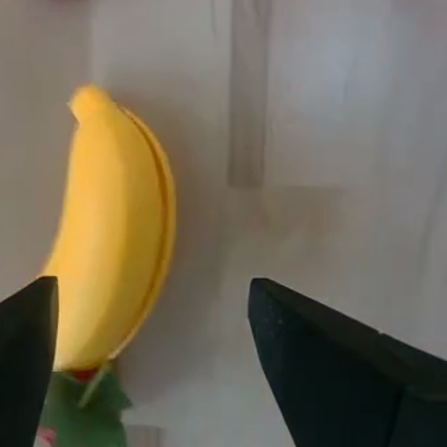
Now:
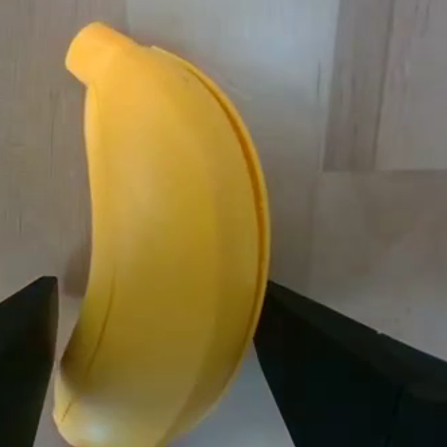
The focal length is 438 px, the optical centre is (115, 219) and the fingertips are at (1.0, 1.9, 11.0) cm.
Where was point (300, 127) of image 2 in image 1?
[211, 155]
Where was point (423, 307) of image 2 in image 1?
[306, 285]
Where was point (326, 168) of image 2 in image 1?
[230, 184]
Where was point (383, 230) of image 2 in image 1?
[271, 229]
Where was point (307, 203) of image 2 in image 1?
[219, 208]
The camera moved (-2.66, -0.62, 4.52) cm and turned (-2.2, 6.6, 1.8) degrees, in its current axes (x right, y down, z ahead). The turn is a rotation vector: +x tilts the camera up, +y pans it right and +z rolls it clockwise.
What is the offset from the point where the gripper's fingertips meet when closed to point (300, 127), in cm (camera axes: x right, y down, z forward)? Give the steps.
Match in image 1: (211, 155)
Lens distortion: small
Corrected for the turn = (211, 155) rotated by (2.2, -6.6, -1.8) degrees = (157, 137)
Parallax in x = 157 - 300 = -143 px
Pixels from centre = 157 - 115 = 42 px
Depth = (focal length * move right - pixels from centre * move ahead) / parallax = (438 * (-2.66) - 42 * 4.52) / (-143) = (-1165.08 - 189.84) / (-143) = -1354.92 / (-143) = 9.5 cm
Right of the camera = (x - centre x) * depth / focal length = (300 - 115) * 9.5 / 438 = 4.0 cm
Down from the camera = (y - centre y) * depth / focal length = (127 - 219) * 9.5 / 438 = -2.0 cm
From the fingertips = (right, down, depth) - fingertips = (4.0, -2.0, 9.5) - (1.0, 1.9, 11.0) = (3.0, -3.9, -1.5) cm
Between the fingers? no
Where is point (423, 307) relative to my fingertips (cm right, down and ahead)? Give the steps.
Match in image 1: (306, 285)
Lens distortion: small
Corrected for the turn = (306, 285) rotated by (2.2, -6.6, -1.8) degrees = (249, 261)
Parallax in x = 249 - 423 = -174 px
Pixels from centre = 249 - 115 = 134 px
Depth = (focal length * move right - pixels from centre * move ahead) / parallax = (438 * (-2.66) - 134 * 4.52) / (-174) = (-1165.08 - 605.68) / (-174) = -1770.76 / (-174) = 10.2 cm
Right of the camera = (x - centre x) * depth / focal length = (423 - 115) * 10.2 / 438 = 7.2 cm
Down from the camera = (y - centre y) * depth / focal length = (307 - 219) * 10.2 / 438 = 2.0 cm
From the fingertips = (right, down, depth) - fingertips = (7.2, 2.0, 10.2) - (1.0, 1.9, 11.0) = (6.2, 0.1, -0.8) cm
Between the fingers? no
